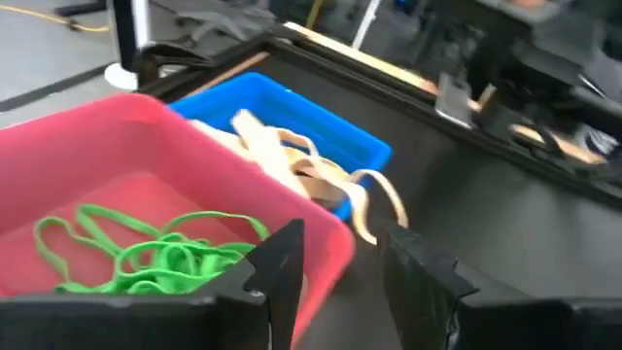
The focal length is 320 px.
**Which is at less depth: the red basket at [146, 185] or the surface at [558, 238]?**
the red basket at [146, 185]

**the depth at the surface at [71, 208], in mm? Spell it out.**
two hundred ten millimetres

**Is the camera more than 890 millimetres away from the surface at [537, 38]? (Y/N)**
N

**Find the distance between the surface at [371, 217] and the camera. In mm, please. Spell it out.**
two hundred ninety-five millimetres

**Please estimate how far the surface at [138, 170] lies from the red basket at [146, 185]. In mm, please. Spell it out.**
fourteen millimetres

